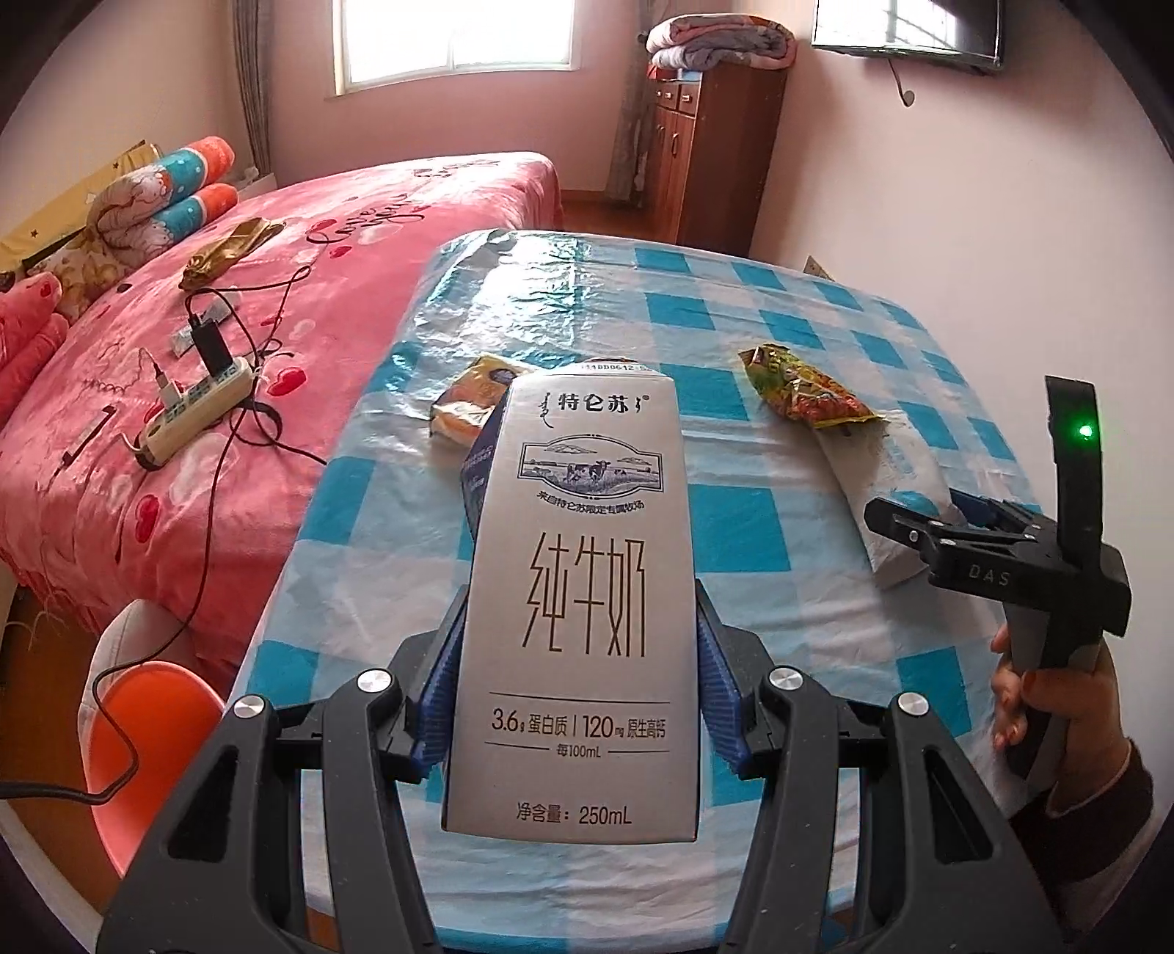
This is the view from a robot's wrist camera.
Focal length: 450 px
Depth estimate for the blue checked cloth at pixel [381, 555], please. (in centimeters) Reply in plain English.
The camera is separated from the blue checked cloth at pixel [381, 555] by 20.0 cm.
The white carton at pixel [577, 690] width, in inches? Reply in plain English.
The width of the white carton at pixel [577, 690] is 2.0 in.
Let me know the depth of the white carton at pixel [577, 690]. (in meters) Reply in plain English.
The depth of the white carton at pixel [577, 690] is 0.088 m.
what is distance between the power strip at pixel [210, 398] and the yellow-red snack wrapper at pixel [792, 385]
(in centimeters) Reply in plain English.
Measured in 3D, the distance from the power strip at pixel [210, 398] to the yellow-red snack wrapper at pixel [792, 385] is 58.5 cm.
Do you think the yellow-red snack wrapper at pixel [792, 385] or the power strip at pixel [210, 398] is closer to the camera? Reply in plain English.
Of the yellow-red snack wrapper at pixel [792, 385] and the power strip at pixel [210, 398], the lower depth value goes to the yellow-red snack wrapper.
